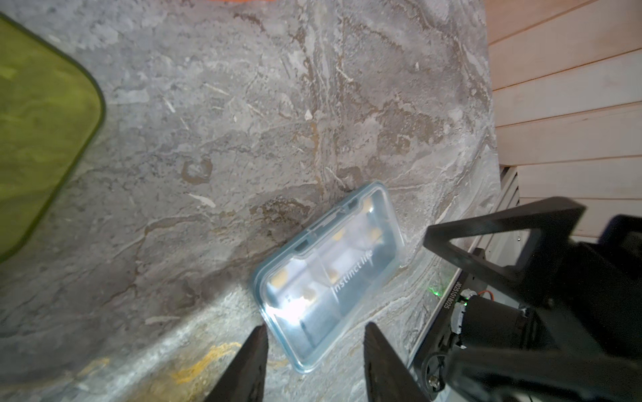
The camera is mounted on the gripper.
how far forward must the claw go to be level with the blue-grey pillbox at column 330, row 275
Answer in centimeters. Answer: around 6 cm
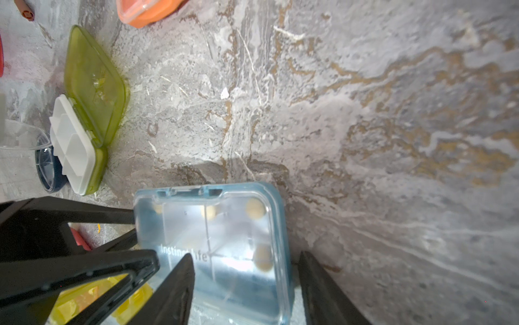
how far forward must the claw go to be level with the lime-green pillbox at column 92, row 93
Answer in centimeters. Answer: around 13 cm
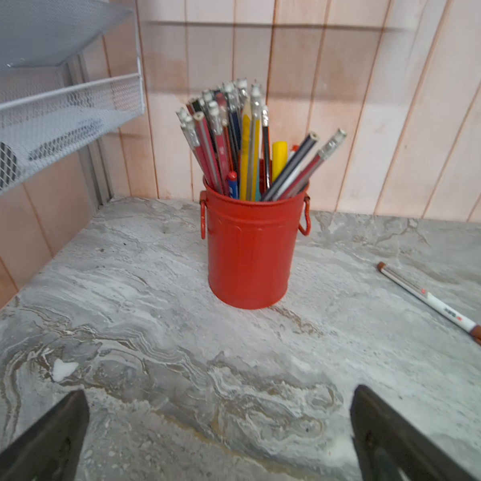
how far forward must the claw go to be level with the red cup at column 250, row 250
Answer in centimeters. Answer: around 14 cm
